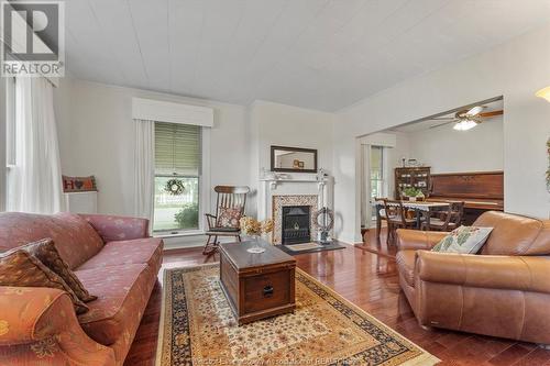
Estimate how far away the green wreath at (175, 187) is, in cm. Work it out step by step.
Opposite edges: (164, 187), (185, 187)
True size ≈ 37.0 cm
Size in pixels = 185 − 164 = 21 px
Focal length ≈ 230 px
Depth = focal length × true size / size in pixels = 230 × 37.0 / 21 = 405.2 cm
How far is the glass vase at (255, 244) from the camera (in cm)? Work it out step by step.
Opposite edges: (256, 234), (256, 253)
True size ≈ 18.2 cm
Size in pixels = 253 − 234 = 19 px
Depth = focal length × true size / size in pixels = 230 × 18.2 / 19 = 220.3 cm
